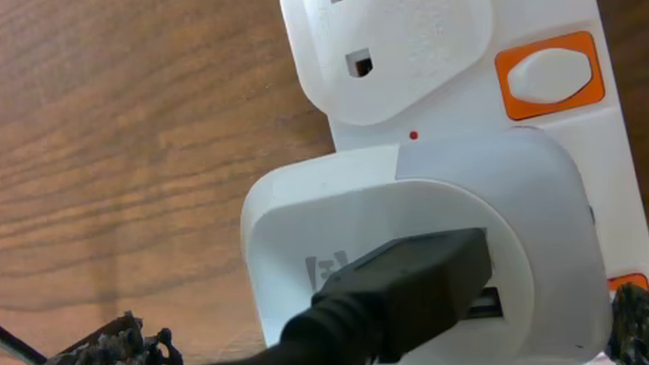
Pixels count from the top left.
**Question:** Tell me the distance from the viewpoint to pixel (508, 152).
(A) 55cm (B) 15cm (C) 7cm (D) 28cm
**Answer:** C

**Question:** 8cm: is pixel (234, 208) farther than that from the camera?
(A) Yes (B) No
**Answer:** A

**Question:** How far off is pixel (0, 364) from whoever took this picture?
(A) 112cm (B) 52cm (C) 24cm (D) 241cm
**Answer:** C

**Question:** Can you see whether pixel (286, 142) or pixel (540, 251) is farther from the camera?
(A) pixel (286, 142) (B) pixel (540, 251)
**Answer:** A

**Question:** Can you tell me which is farther away, pixel (64, 43) or pixel (504, 183)?
(A) pixel (64, 43) (B) pixel (504, 183)
**Answer:** A

**Question:** Say how far pixel (508, 152) is from pixel (286, 142).
(A) 9cm (B) 20cm
**Answer:** A

